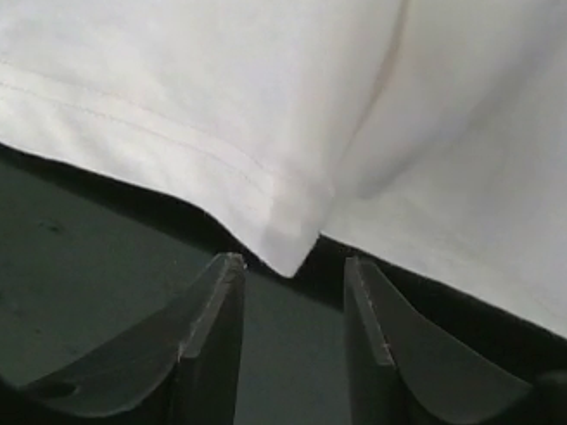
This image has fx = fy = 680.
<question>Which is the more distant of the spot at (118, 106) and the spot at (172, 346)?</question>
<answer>the spot at (118, 106)</answer>
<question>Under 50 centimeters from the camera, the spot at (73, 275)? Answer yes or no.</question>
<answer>yes</answer>
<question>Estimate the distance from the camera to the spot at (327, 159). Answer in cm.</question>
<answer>approx. 17.0 centimeters</answer>
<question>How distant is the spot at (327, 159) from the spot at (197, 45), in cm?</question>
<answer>approx. 4.5 centimeters</answer>
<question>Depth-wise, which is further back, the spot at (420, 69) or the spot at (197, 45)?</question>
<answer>the spot at (197, 45)</answer>
